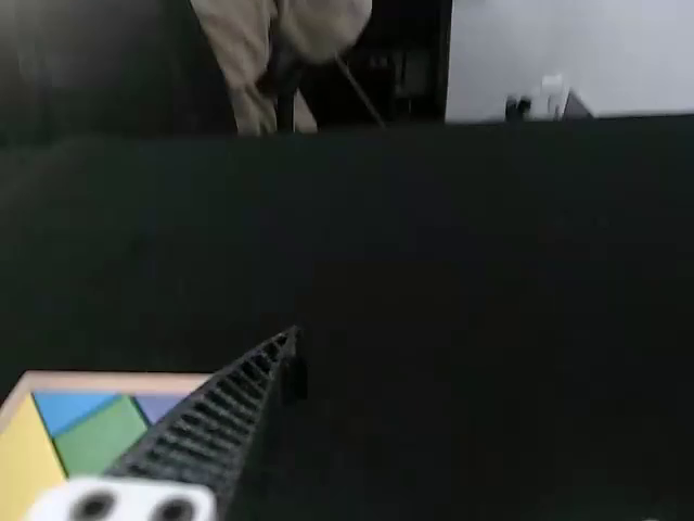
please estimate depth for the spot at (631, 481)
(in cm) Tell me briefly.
19.1 centimetres, roughly.
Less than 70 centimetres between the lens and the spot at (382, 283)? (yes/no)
Yes
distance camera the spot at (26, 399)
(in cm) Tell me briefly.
I'd estimate 24.7 centimetres.
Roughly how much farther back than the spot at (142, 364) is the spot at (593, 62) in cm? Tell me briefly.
The gap is 86.9 centimetres.
